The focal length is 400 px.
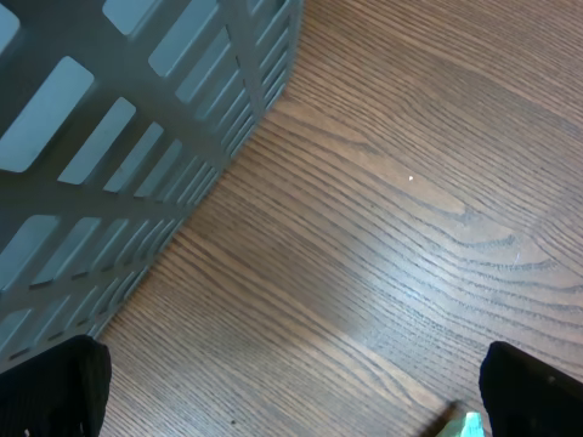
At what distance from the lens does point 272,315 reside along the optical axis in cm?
28.2

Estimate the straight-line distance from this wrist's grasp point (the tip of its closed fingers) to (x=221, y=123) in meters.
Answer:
0.147

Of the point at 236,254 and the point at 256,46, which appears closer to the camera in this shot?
the point at 256,46

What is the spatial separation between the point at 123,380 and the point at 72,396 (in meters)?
0.230

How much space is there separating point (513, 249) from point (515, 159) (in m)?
0.064

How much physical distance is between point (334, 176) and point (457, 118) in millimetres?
98

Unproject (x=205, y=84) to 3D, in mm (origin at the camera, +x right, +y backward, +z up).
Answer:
(-35, -159, 54)

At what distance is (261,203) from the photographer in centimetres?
28.8

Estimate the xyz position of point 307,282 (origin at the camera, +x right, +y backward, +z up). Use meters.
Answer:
(0.012, -0.282, -0.046)

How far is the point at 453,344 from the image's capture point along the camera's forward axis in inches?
10.79

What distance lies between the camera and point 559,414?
69 mm

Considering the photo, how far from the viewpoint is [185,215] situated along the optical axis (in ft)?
0.907

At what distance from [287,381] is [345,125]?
0.619 ft

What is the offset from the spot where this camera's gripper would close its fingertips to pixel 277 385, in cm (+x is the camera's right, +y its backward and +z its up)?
(-0.9, -18.4, -8.5)

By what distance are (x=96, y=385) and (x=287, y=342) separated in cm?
19.6

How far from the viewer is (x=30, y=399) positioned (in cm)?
7.1

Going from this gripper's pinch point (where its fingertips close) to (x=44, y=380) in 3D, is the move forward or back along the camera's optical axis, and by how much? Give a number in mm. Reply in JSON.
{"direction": "back", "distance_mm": 20}

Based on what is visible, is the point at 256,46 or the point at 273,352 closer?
the point at 256,46

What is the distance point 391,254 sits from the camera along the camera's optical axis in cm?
28.0

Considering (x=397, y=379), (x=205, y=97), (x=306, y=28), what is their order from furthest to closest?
1. (x=306, y=28)
2. (x=397, y=379)
3. (x=205, y=97)

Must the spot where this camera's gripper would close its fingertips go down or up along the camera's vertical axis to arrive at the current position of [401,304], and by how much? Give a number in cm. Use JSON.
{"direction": "down", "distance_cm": 2.6}

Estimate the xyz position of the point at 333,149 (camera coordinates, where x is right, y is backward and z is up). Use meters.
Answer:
(0.030, -0.288, 0.050)

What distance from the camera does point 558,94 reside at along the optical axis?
0.282 metres

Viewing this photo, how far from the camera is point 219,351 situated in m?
0.283

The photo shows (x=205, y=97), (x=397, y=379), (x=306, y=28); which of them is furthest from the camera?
(x=306, y=28)

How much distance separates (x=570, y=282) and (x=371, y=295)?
0.455 ft
